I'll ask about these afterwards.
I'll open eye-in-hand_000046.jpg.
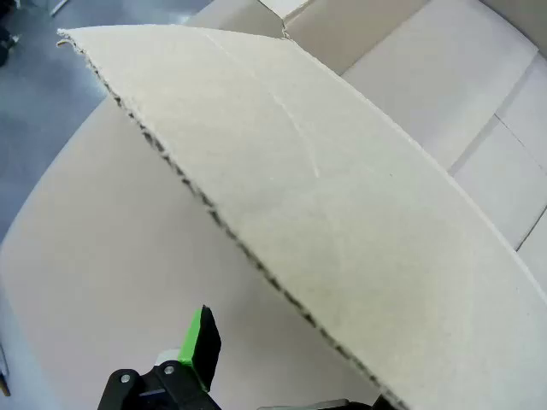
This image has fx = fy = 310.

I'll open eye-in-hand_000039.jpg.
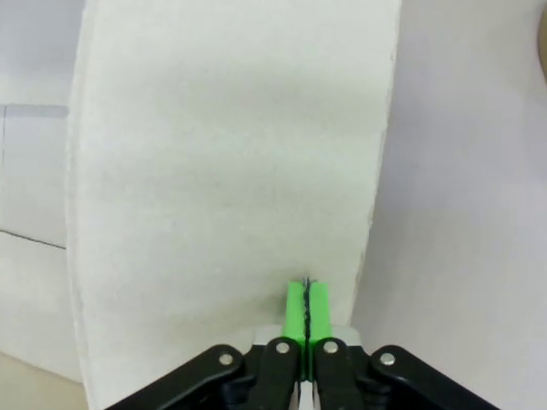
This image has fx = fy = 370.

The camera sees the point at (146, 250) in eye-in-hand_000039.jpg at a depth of 4.8 inches.
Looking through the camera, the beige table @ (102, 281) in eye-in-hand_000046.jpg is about 11.2 inches away.
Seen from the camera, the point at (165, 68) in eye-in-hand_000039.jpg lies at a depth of 4.3 inches.
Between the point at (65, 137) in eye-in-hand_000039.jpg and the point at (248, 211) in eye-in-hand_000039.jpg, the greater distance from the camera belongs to the point at (65, 137) in eye-in-hand_000039.jpg.
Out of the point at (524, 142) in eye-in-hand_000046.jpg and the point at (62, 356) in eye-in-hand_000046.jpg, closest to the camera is the point at (524, 142) in eye-in-hand_000046.jpg.
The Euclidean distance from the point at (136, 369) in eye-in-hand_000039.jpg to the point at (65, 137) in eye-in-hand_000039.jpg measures 6.3 inches.
